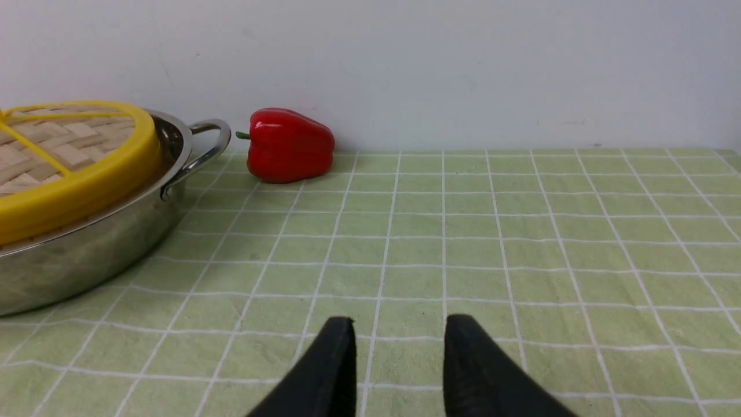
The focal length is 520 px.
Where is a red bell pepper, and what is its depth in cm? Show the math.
Position in the image: (290, 145)
Endpoints: (250, 144), (333, 149)
Apparent size = sqrt((333 - 250)^2 + (149 - 144)^2) = 83 px
Actual size ≈ 8.4 cm
Distance = focal length * actual size / apparent size = 520 * 8.4 / 83 = 52.6 cm
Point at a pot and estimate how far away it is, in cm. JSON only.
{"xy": [87, 255], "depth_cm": 33.7}
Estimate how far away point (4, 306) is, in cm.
32.2
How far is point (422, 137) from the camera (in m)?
0.563
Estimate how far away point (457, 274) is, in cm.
36.2
